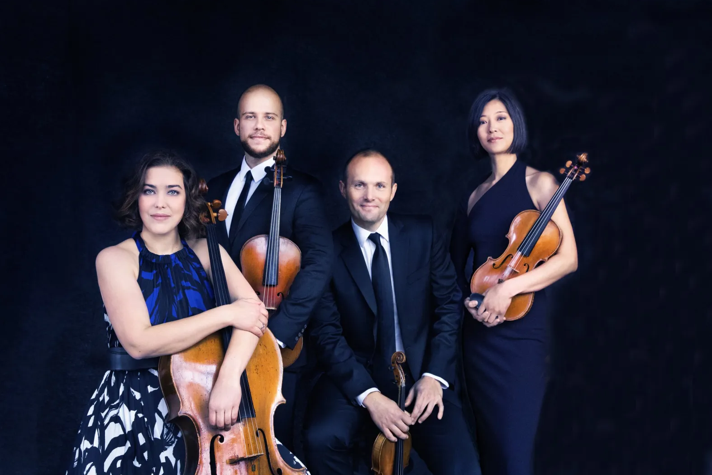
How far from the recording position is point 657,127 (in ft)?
11.5

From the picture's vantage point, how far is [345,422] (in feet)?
8.45

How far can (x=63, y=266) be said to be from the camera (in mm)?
3436

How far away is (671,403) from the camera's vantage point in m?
3.37

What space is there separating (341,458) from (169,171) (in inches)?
49.1

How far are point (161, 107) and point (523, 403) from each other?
2403mm

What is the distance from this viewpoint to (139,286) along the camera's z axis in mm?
2109

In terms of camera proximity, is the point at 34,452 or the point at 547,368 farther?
the point at 34,452

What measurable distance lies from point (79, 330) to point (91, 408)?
59.0 inches

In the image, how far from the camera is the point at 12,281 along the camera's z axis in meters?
3.33

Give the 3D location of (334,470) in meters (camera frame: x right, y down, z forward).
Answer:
(-0.08, 0.88, 2.53)

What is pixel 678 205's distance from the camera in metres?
3.45

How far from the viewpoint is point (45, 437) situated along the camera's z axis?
340 cm

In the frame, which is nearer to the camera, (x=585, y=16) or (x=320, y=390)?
(x=320, y=390)

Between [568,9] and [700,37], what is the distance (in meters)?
0.69

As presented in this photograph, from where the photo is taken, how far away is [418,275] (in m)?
2.77

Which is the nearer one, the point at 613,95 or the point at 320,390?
the point at 320,390

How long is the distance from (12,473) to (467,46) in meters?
3.28

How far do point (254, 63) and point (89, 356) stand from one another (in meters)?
1.80

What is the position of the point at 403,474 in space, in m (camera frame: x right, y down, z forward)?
(0.18, 0.90, 2.54)

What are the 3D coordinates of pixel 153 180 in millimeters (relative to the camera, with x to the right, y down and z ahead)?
(-668, -187, 2212)
